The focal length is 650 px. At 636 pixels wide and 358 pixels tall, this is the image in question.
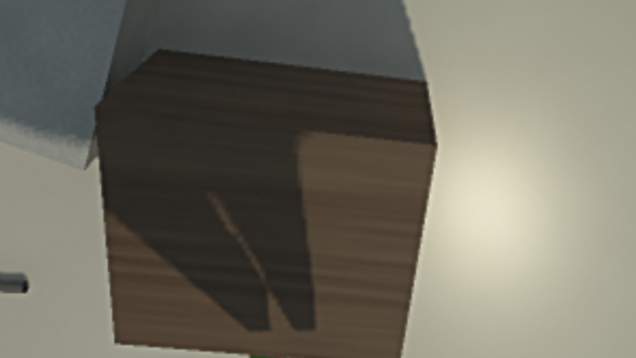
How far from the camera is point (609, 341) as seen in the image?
17.1 cm

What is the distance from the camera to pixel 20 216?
169 mm

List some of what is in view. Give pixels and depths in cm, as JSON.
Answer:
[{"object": "block", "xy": [264, 208], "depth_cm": 12.1}]

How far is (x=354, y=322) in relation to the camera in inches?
5.17

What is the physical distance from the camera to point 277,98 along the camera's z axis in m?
0.125

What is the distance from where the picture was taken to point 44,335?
0.610 ft

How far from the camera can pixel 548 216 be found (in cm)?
15.5

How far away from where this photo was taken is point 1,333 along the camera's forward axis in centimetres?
18.7

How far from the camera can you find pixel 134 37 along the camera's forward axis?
0.436 feet
